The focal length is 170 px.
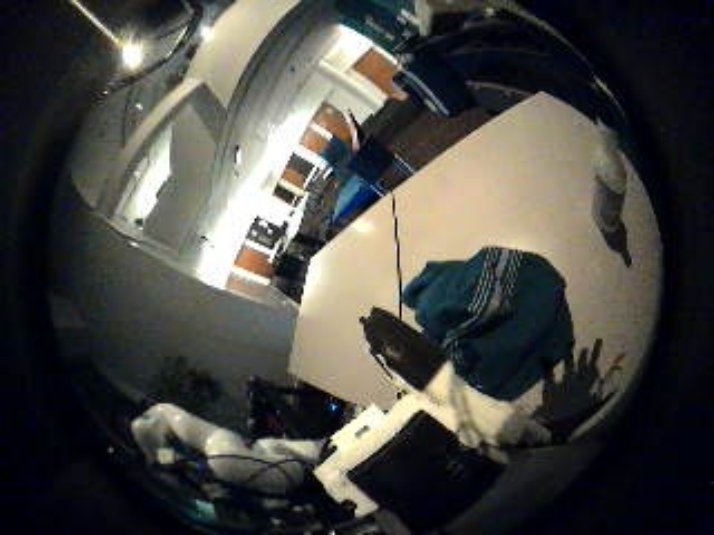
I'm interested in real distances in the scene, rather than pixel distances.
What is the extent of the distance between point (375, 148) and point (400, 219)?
1.290 m

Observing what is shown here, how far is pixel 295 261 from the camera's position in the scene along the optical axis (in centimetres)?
268.4

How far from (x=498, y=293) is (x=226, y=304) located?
2.237 m

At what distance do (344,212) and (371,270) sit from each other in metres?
1.584

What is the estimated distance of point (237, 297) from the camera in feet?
5.596

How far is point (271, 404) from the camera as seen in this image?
25.72 inches

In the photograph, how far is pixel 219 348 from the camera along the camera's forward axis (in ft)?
4.809

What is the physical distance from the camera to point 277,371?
1815 millimetres

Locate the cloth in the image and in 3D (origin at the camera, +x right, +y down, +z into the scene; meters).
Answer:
(496, 313), at (0.201, 0.070, 0.193)

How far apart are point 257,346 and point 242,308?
49.5cm

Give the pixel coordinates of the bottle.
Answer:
[608, 183]

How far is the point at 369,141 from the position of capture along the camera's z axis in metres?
1.414

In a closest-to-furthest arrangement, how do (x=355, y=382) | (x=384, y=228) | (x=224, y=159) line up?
(x=355, y=382) < (x=384, y=228) < (x=224, y=159)

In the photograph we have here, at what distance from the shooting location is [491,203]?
1.135 ft

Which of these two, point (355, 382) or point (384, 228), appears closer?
point (355, 382)

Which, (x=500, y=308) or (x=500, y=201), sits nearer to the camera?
(x=500, y=308)

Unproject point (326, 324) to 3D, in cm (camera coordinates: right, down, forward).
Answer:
(-13.2, 27.5, 74.6)

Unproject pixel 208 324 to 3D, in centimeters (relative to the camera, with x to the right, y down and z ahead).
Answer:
(-164.3, 67.2, 144.5)

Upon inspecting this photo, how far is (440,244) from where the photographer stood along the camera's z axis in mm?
439
